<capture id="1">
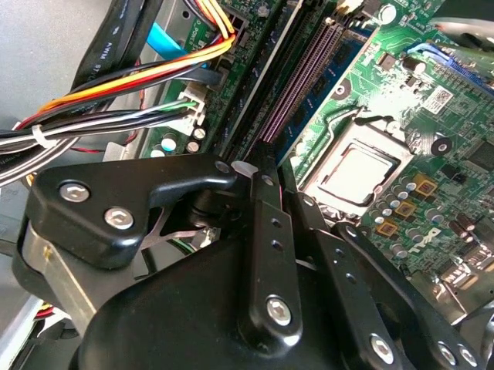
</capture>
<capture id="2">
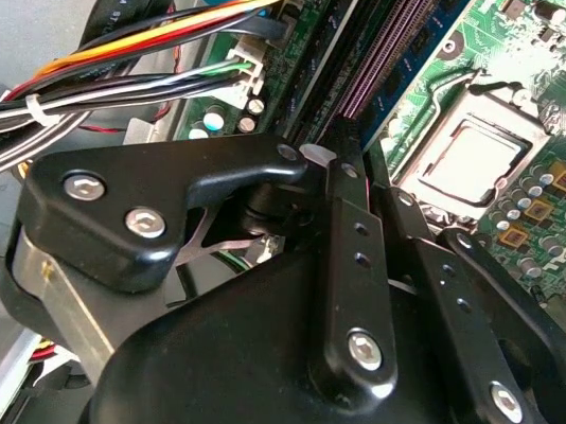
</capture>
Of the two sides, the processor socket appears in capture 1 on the right.
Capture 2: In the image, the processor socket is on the right.
